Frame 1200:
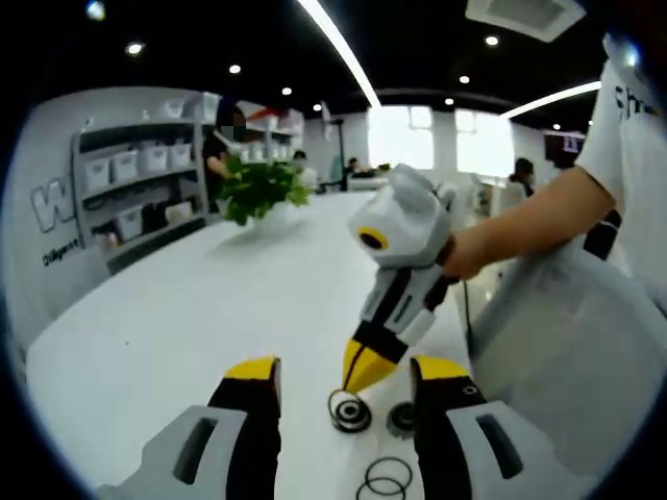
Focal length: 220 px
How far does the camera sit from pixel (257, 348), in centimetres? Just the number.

30.1

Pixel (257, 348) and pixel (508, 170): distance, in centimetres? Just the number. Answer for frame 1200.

568.2

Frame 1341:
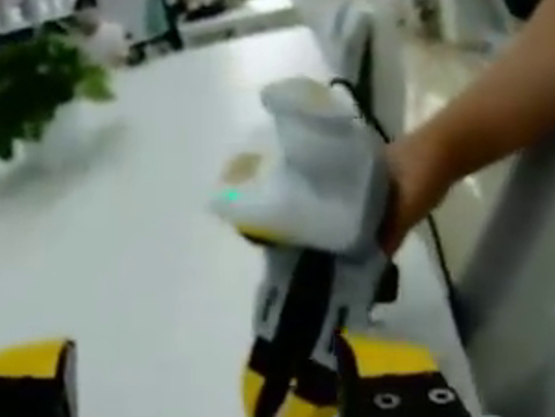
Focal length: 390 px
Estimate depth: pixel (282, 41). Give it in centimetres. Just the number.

143.5

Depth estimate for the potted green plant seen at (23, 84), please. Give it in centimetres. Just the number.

56.4

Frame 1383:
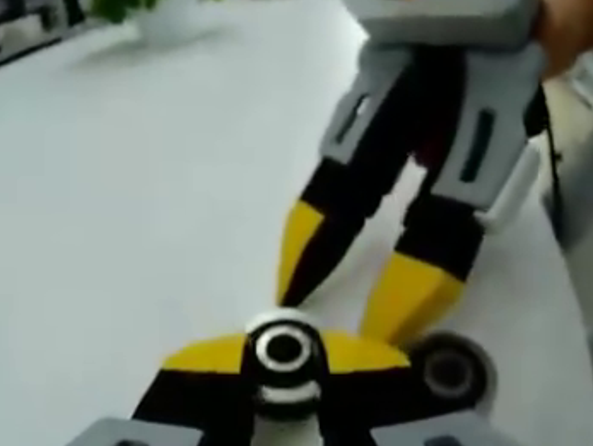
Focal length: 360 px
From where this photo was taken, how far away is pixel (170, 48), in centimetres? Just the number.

62.8

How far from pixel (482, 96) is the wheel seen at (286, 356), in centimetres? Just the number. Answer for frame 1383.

11.5

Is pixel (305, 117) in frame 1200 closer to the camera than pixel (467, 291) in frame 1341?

Nope.

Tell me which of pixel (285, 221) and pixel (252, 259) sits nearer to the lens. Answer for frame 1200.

pixel (252, 259)

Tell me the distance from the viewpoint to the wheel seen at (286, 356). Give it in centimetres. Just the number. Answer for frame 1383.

12.6

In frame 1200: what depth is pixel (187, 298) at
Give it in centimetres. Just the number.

43.0

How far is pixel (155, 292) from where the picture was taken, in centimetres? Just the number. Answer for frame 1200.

45.4

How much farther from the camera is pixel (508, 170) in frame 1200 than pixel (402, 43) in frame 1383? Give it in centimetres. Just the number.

360.5

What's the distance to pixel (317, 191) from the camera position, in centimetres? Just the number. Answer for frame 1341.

16.8

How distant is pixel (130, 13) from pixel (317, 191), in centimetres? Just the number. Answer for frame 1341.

516.3

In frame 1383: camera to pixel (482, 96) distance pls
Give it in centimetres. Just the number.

11.0

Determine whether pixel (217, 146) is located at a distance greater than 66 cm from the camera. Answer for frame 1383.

Nope.

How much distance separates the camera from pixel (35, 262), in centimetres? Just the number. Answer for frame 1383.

18.0

